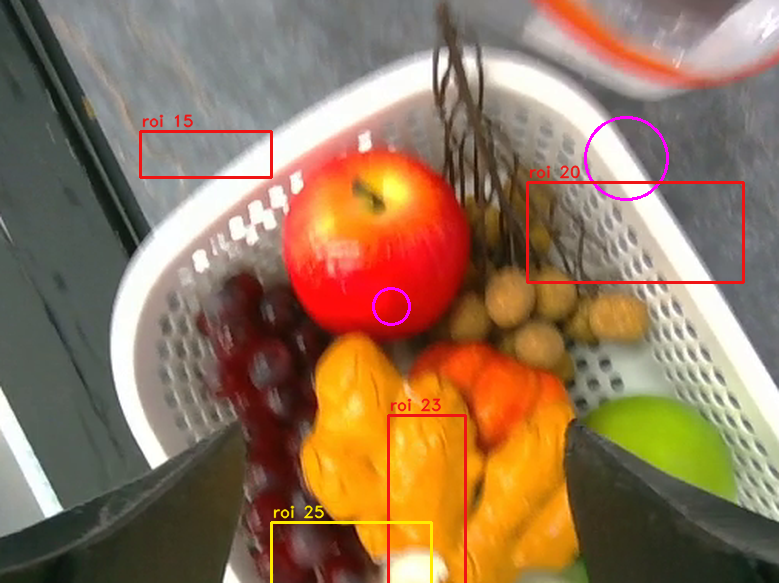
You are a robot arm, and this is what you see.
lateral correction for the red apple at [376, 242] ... Left.
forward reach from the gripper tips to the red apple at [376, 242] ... 10.3 cm.
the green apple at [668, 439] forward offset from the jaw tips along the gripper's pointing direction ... 6.0 cm.
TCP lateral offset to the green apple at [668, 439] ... Right 11.3 cm.
